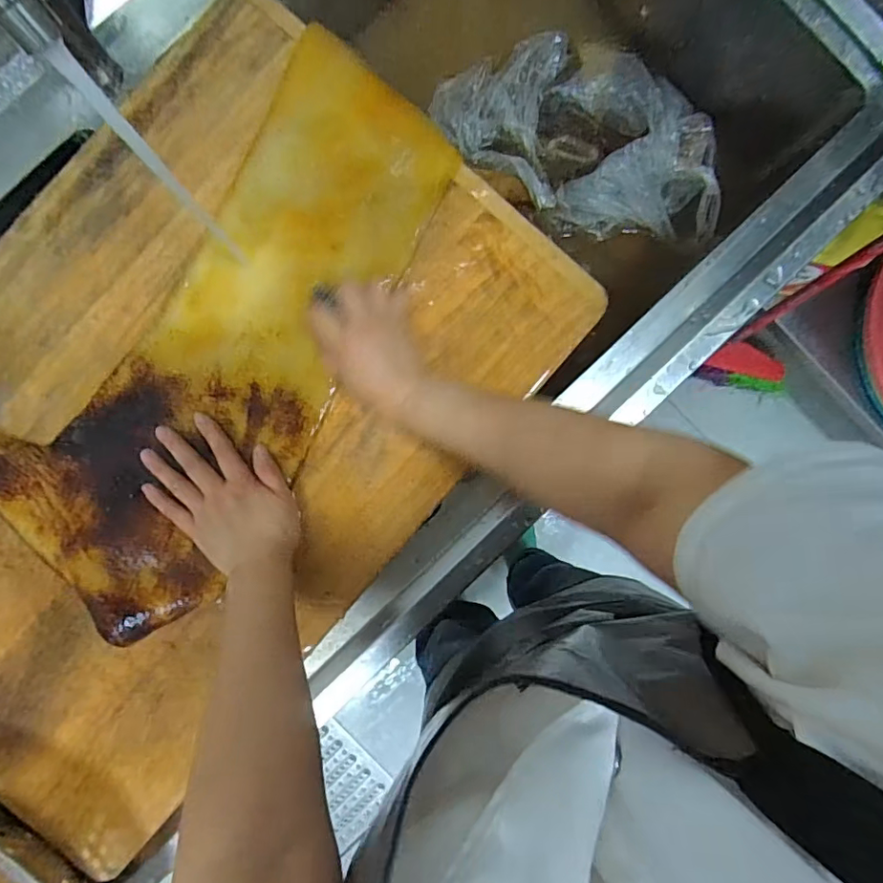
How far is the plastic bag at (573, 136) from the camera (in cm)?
65.9
